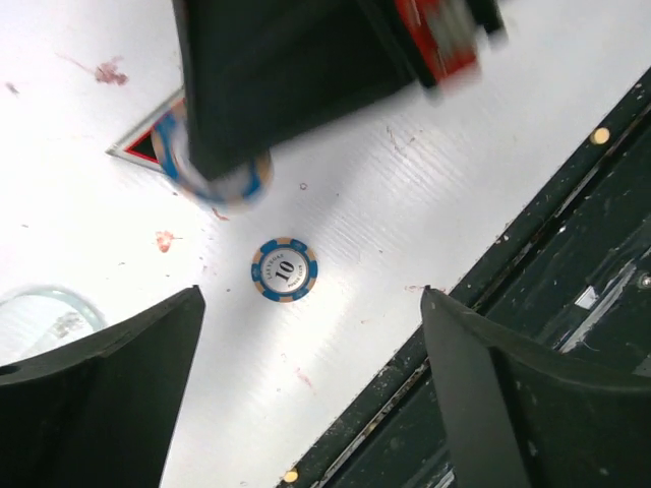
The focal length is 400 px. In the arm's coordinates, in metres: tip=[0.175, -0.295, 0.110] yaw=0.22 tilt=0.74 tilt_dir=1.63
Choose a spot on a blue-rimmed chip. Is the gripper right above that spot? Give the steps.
Blue-rimmed chip: pixel (283, 268)
Where the gripper would land: (295, 258)
Gap right in the picture: about -0.007 m
Gap up in the picture: about -0.006 m
Picture right, in the arm's axes = (cos(yaw), sin(yaw)) = (cos(0.22), sin(0.22)) = (0.976, 0.218)
Picture up, in the arm's axes = (-sin(yaw), cos(yaw)) = (-0.218, 0.976)
Move = gap right * picture right + gap up * picture up = -0.007 * (0.976, 0.218) + (-0.006) * (-0.218, 0.976) = (-0.006, -0.007) m
Goal = tip + move = (0.175, -0.295) + (-0.006, -0.007) = (0.169, -0.302) m
Length of the move = sqrt((-0.006)^2 + (-0.007)^2) = 0.009 m
Lined up (within 0.02 m)? 0.009 < 0.02, so yes
